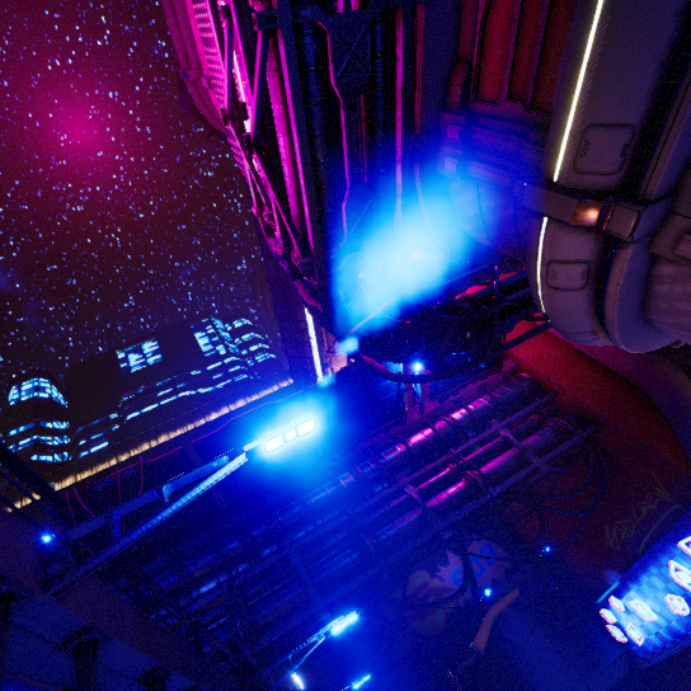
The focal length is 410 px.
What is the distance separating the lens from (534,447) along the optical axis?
1707cm

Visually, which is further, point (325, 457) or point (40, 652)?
point (325, 457)

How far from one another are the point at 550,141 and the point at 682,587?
19162 mm

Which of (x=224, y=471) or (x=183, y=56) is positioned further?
(x=183, y=56)

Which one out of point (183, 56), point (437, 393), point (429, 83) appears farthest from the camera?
point (183, 56)

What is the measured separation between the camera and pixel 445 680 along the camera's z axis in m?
20.5

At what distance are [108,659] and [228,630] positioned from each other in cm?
953

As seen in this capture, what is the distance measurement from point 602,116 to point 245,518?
16.1 meters

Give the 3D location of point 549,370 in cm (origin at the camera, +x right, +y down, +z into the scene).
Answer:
(965, 124, 1952)

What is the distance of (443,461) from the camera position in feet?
54.6

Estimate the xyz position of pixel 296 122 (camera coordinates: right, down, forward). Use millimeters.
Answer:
(-826, -3688, 6960)

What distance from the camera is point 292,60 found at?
6.46 metres

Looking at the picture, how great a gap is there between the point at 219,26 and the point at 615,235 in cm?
943

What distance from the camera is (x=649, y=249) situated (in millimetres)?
6069

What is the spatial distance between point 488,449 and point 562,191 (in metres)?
14.2

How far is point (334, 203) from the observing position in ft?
28.4

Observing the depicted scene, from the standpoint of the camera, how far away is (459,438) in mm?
17940

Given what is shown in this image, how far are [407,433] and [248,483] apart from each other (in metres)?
7.47

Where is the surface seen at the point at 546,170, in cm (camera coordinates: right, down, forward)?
(295, -254, 619)

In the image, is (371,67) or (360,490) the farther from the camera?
(360,490)

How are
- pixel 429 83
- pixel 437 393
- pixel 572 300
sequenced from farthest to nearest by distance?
pixel 437 393 > pixel 429 83 > pixel 572 300

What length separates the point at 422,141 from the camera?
8669 mm

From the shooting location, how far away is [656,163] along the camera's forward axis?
521 cm
